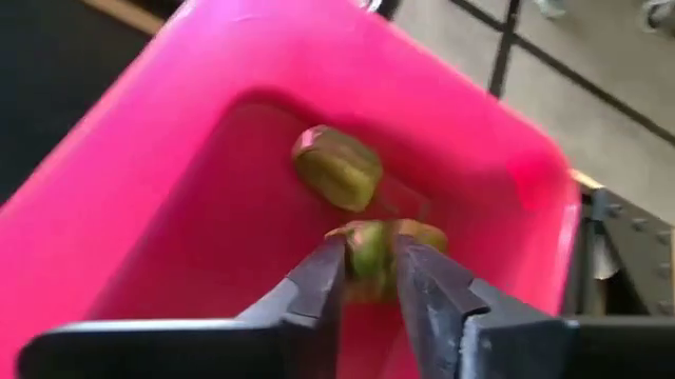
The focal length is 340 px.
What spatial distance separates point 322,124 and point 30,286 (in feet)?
0.361

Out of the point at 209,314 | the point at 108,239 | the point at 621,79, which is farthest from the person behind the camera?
the point at 621,79

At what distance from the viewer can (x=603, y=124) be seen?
5.304ft

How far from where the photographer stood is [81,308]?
11.2 cm

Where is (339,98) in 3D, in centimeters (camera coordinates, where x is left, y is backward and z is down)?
(0.2, -14.0, -3.8)

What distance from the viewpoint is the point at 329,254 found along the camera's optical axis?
8.7 cm

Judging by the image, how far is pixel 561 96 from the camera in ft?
5.130

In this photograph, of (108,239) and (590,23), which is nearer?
(108,239)

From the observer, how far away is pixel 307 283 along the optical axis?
71mm

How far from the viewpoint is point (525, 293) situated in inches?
4.37

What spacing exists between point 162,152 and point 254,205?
4.3cm

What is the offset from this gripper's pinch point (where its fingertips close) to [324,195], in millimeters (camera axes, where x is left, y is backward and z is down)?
(19, -39, -17)

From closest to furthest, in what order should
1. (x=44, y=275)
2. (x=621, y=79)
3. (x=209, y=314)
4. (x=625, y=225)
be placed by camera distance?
(x=44, y=275) < (x=209, y=314) < (x=625, y=225) < (x=621, y=79)

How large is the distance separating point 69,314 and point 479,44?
1.637 meters

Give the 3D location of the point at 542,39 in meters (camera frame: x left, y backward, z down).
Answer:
(-0.952, -1.628, -0.725)

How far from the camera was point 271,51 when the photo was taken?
12.6cm

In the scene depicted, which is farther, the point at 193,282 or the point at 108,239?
the point at 193,282

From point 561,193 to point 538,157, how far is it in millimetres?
15

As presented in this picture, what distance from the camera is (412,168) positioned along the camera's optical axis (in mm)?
157

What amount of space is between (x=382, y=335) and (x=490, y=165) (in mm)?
83

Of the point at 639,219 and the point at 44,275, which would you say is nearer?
the point at 44,275

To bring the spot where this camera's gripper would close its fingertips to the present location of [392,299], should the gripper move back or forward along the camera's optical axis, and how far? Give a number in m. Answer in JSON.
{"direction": "forward", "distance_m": 0.025}

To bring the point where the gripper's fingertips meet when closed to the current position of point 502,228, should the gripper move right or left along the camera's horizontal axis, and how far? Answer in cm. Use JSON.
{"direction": "right", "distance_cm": 5.1}

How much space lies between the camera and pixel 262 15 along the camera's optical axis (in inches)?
4.44

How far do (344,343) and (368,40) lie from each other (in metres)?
0.115

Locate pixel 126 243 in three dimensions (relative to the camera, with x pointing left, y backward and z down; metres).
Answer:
(0.075, -0.118, 0.018)

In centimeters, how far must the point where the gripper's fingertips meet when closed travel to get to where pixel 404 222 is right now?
3.7
